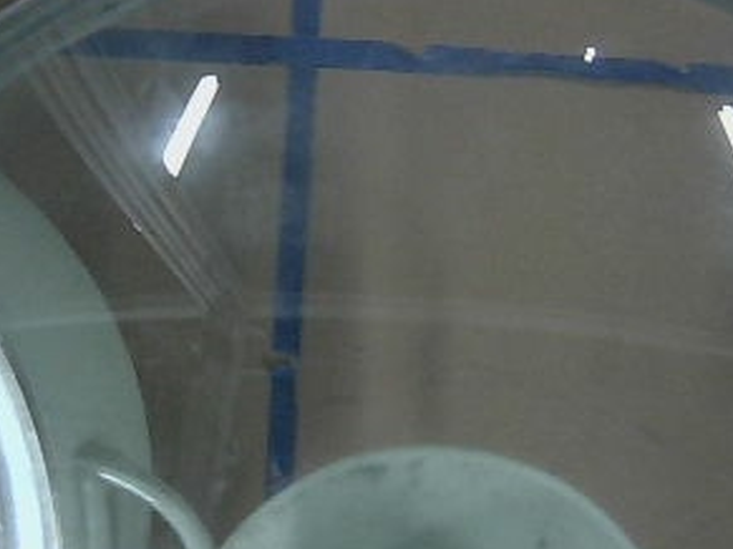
nearest to cam (the spot at pixel <477, 512>|the spot at pixel <628, 66>): the spot at pixel <477, 512>
depth reading for the spot at pixel <351, 1>: 40.6 centimetres
distance between the spot at pixel <691, 379> and the spot at pixel <351, 1>: 17.6 centimetres
